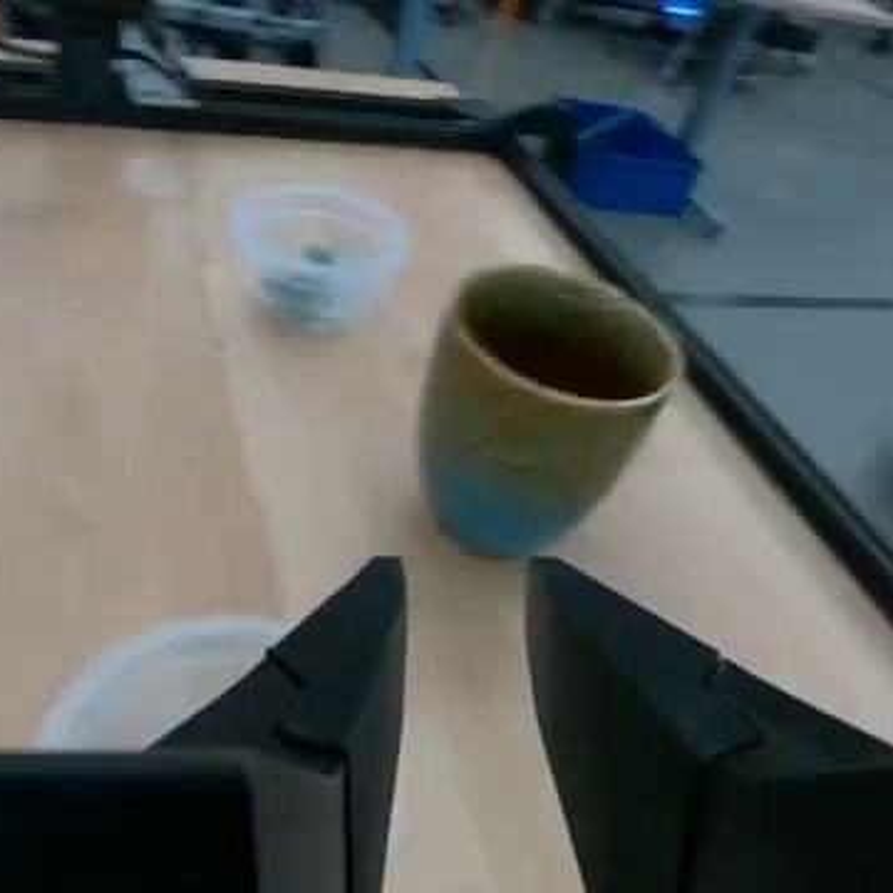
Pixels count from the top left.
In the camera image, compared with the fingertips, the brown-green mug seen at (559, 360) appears higher.
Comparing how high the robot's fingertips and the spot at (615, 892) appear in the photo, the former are higher.
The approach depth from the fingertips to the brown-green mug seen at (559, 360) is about 0.28 m.
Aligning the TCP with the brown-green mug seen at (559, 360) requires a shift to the right.
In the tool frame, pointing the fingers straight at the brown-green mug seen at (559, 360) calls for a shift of 0.07 m to the right and 0.04 m down.
